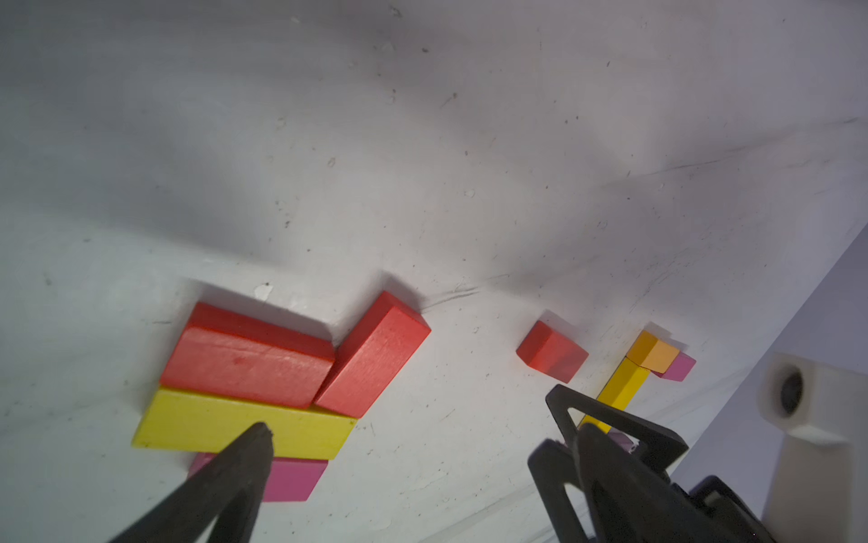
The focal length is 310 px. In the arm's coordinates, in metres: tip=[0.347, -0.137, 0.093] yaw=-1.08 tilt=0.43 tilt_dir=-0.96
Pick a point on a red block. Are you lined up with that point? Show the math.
Red block: at (390, 332)
Going straight down, the gripper lands at: (374, 330)
Gap right in the picture ≈ 0.007 m
Gap up in the picture ≈ -0.004 m
Picture right, in the arm's axes = (cos(yaw), sin(yaw)) = (cos(-1.08), sin(-1.08)) = (0.471, -0.882)
Picture up, in the arm's axes = (-sin(yaw), cos(yaw)) = (0.882, 0.471)
Move = gap right × picture right + gap up × picture up = 0.007 × (0.471, -0.882) + (-0.004) × (0.882, 0.471) = (0.000, -0.008) m
Target = tip + move = (0.347, -0.137) + (0.000, -0.008) = (0.347, -0.145) m
Distance to move = √(0.000² + (-0.008)²) = 0.008 m
Lined up (within 0.02 m)? 0.008 < 0.02, so yes
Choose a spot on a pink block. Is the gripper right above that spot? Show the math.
Pink block: at (682, 364)
Going straight down, the gripper lands at: (374, 330)
Gap right in the picture ≈ 0.335 m
Gap up in the picture ≈ -0.143 m
Picture right, in the arm's axes = (cos(yaw), sin(yaw)) = (cos(-1.08), sin(-1.08)) = (0.471, -0.882)
Picture up, in the arm's axes = (-sin(yaw), cos(yaw)) = (0.882, 0.471)
Move = gap right × picture right + gap up × picture up = 0.335 × (0.471, -0.882) + (-0.143) × (0.882, 0.471) = (0.032, -0.363) m
Target = tip + move = (0.347, -0.137) + (0.032, -0.363) = (0.379, -0.500) m
Distance to move = √(0.032² + (-0.363)²) = 0.364 m
Lined up (within 0.02 m)? 0.364 ≥ 0.02, so no
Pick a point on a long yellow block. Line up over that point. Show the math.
Long yellow block: at (188, 421)
Going straight down, the gripper lands at: (374, 330)
Gap right in the picture ≈ -0.080 m
Gap up in the picture ≈ -0.021 m
Picture right, in the arm's axes = (cos(yaw), sin(yaw)) = (cos(-1.08), sin(-1.08)) = (0.471, -0.882)
Picture up, in the arm's axes = (-sin(yaw), cos(yaw)) = (0.882, 0.471)
Move = gap right × picture right + gap up × picture up = -0.080 × (0.471, -0.882) + (-0.021) × (0.882, 0.471) = (-0.056, 0.061) m
Target = tip + move = (0.347, -0.137) + (-0.056, 0.061) = (0.291, -0.076) m
Distance to move = √((-0.056)² + 0.061²) = 0.083 m
Already lined up (within 0.02 m)? 0.083 ≥ 0.02, so no
